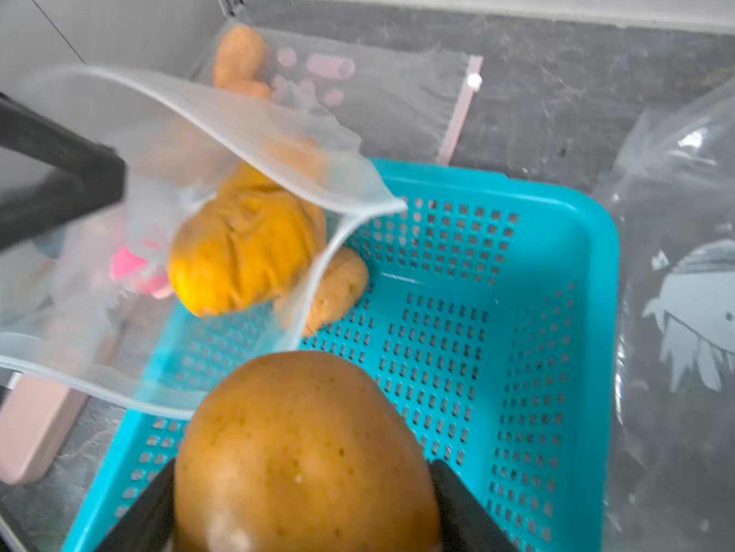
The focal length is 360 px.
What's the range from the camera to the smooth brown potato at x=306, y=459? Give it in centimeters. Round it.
Approx. 7 centimeters.

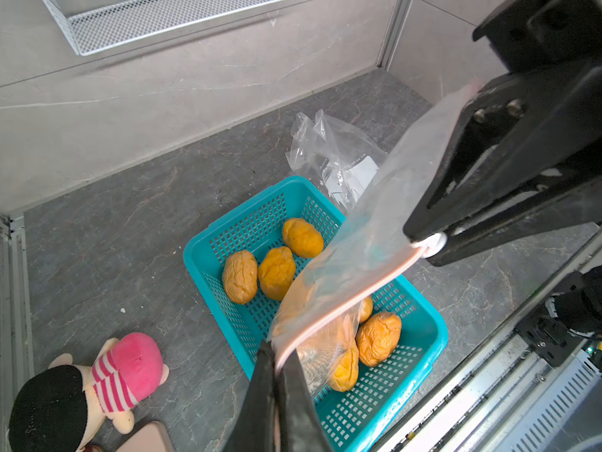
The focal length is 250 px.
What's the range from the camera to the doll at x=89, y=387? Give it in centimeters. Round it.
Approx. 34 centimeters.

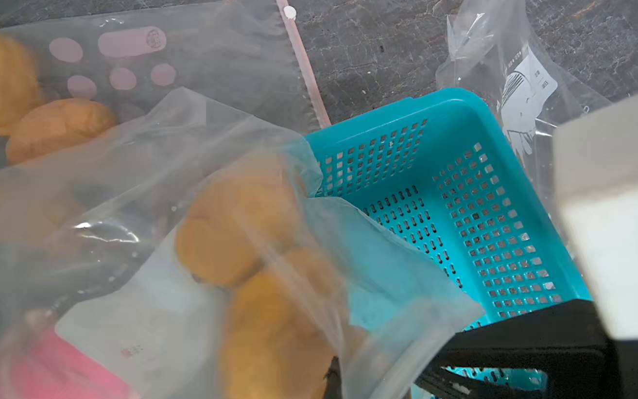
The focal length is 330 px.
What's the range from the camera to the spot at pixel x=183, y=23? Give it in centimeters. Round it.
Approx. 40 centimeters.

